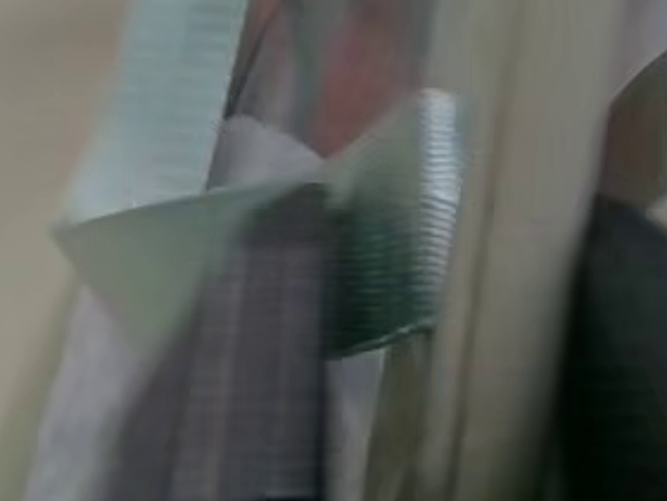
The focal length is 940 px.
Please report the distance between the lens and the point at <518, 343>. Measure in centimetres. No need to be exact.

7

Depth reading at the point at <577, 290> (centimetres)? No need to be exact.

7

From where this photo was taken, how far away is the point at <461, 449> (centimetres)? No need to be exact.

7

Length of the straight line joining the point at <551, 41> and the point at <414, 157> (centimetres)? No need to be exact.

2

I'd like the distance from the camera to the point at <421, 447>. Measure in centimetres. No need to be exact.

7

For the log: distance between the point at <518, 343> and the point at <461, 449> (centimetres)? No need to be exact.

1

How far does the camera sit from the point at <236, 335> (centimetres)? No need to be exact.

6

